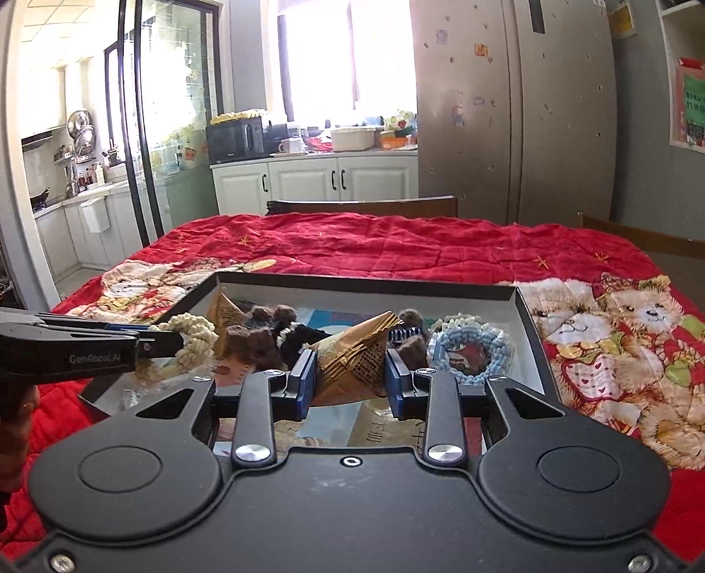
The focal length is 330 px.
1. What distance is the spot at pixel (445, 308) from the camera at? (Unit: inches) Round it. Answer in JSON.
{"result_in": 12}
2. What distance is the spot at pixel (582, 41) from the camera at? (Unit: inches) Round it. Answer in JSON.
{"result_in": 32}
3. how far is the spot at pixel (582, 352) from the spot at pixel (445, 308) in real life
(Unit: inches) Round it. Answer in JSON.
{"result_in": 5}
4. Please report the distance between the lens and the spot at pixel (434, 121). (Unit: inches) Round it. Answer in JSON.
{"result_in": 47}
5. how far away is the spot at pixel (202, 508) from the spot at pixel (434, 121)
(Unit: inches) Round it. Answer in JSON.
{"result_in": 55}
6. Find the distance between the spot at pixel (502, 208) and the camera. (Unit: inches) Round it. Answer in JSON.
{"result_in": 50}
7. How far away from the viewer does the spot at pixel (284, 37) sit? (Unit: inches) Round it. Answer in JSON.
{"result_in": 75}
